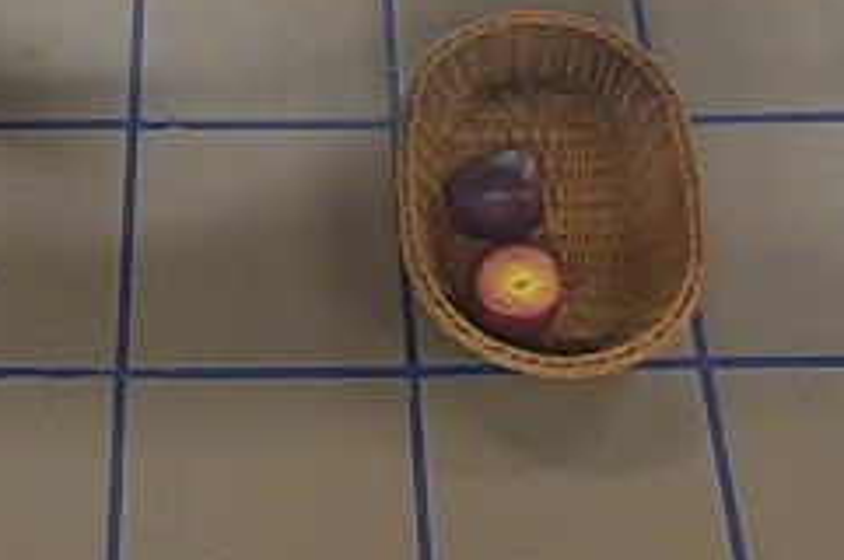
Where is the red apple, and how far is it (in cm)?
(520, 288), 100.9 cm
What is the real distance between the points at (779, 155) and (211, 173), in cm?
50.8
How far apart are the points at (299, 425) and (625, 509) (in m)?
0.261
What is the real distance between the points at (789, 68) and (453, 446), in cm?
49.7
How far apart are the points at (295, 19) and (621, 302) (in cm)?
40.5
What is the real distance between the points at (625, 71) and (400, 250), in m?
0.262
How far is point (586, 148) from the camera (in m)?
1.141
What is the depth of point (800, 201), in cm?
113.7
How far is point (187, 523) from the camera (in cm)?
100.1
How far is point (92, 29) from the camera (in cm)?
123.6
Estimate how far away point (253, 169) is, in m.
1.156
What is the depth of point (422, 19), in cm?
123.9
